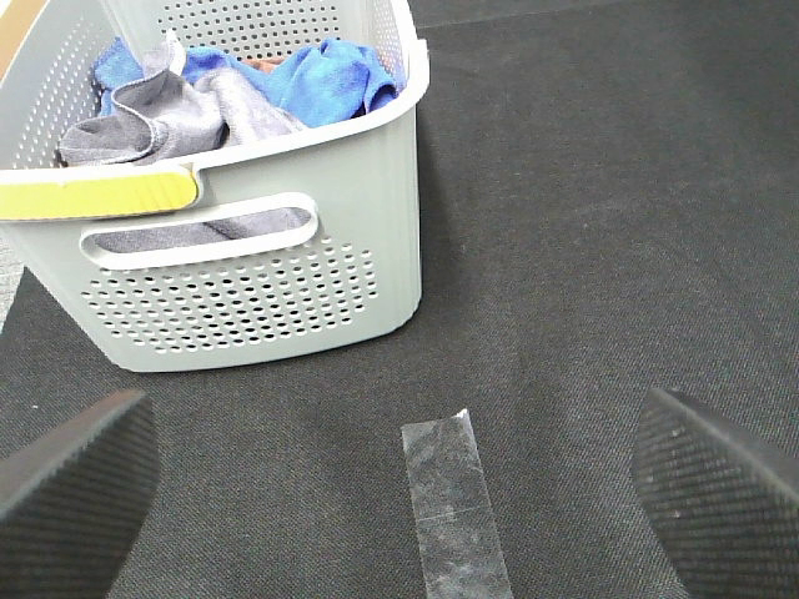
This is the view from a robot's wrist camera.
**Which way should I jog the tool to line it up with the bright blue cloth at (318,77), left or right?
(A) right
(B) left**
B

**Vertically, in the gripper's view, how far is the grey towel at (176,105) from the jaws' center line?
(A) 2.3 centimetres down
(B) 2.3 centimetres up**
B

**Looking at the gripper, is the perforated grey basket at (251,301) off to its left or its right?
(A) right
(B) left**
B

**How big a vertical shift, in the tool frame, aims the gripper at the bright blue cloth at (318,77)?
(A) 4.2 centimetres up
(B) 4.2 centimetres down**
A

